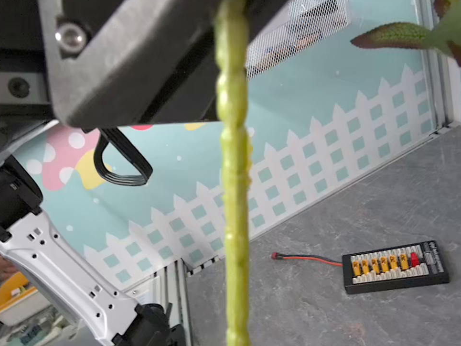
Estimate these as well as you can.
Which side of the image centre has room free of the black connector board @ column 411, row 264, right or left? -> Left
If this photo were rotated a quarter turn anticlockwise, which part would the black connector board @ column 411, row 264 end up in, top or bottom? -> Top
